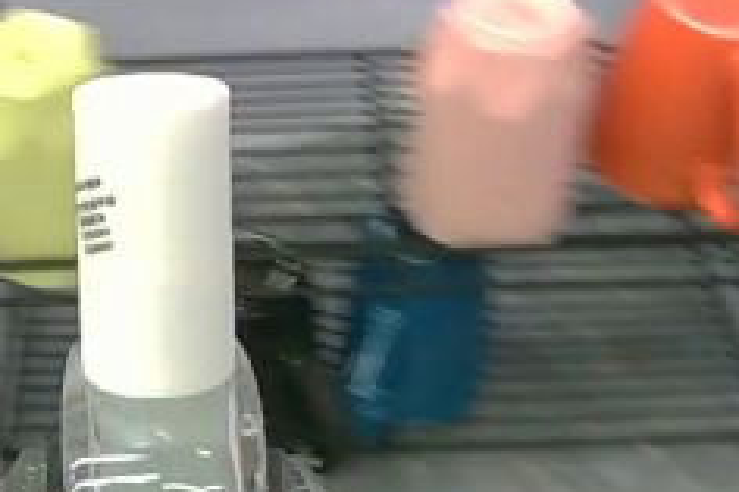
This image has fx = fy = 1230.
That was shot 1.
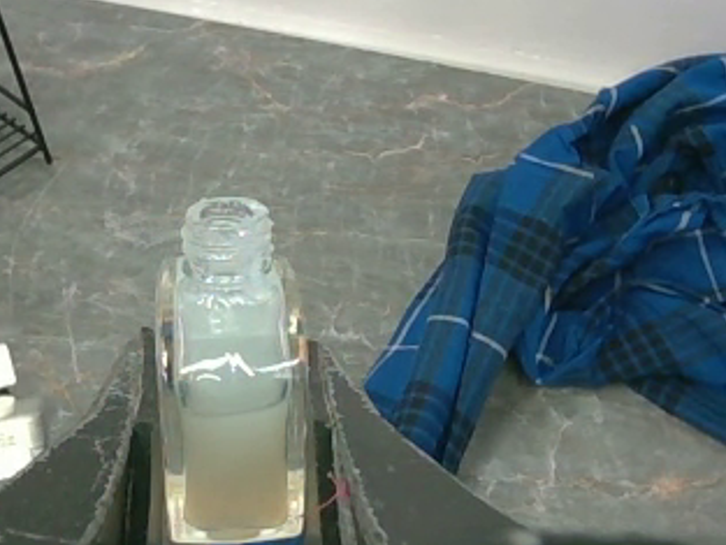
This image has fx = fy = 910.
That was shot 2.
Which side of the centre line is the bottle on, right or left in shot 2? Left
